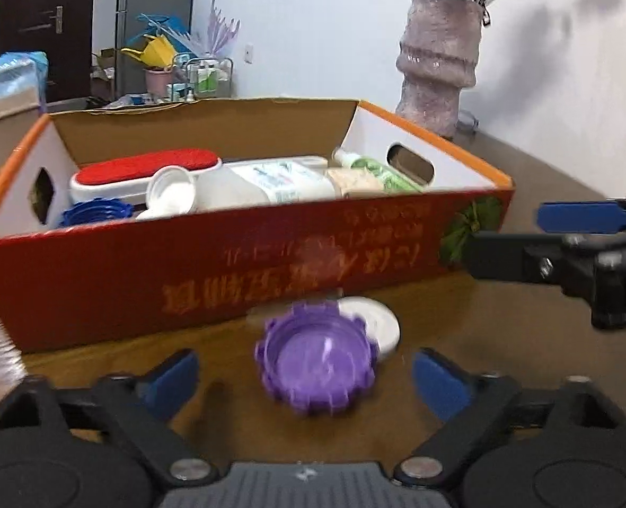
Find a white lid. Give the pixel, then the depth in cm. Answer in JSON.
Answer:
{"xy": [376, 322], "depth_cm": 20.9}

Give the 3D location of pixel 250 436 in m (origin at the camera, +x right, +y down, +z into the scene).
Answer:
(-0.026, 0.077, 0.152)

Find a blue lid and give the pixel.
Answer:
(98, 213)

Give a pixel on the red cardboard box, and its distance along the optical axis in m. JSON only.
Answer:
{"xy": [204, 285], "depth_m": 0.184}

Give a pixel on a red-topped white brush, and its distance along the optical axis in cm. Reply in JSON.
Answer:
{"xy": [146, 176], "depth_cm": 28.5}

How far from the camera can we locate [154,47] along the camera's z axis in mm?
2137

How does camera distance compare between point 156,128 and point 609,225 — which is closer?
point 609,225

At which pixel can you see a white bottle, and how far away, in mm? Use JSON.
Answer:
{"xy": [252, 189], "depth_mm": 242}

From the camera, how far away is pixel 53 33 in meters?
3.120

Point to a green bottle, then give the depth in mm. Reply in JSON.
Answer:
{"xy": [379, 168], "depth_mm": 343}

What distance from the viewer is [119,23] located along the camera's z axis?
2220 mm

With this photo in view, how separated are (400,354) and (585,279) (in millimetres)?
117

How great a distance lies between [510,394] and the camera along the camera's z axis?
0.278 feet

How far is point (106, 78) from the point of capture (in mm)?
3125

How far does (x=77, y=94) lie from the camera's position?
3.665 metres

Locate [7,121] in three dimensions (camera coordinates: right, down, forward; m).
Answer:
(-0.317, -0.139, 0.304)

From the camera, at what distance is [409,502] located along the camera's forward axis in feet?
0.167

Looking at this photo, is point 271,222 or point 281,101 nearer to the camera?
point 271,222

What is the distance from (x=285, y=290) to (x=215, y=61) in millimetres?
1887

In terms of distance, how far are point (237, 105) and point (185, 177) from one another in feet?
0.410

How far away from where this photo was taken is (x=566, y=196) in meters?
0.489

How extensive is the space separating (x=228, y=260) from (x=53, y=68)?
15.474 feet

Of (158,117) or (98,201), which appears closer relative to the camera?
(98,201)
